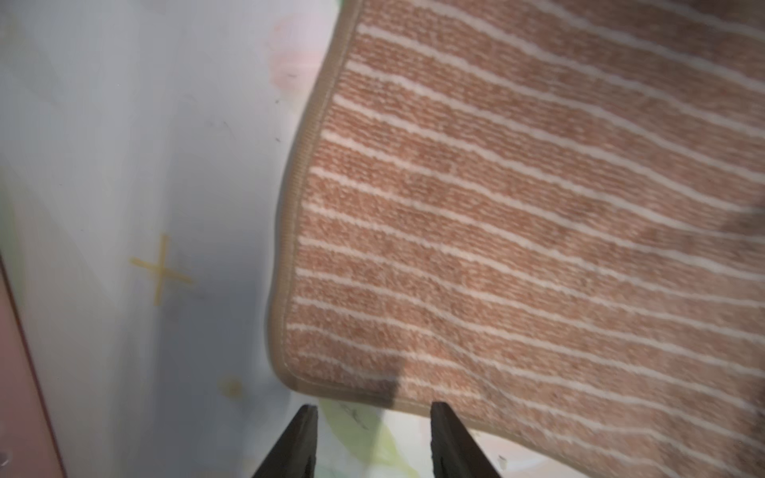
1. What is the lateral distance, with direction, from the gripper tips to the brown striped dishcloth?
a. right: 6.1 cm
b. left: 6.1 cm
a.
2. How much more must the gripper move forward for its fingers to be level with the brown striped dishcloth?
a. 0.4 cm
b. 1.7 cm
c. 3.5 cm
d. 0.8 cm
c.
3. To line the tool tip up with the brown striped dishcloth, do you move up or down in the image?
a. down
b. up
b.
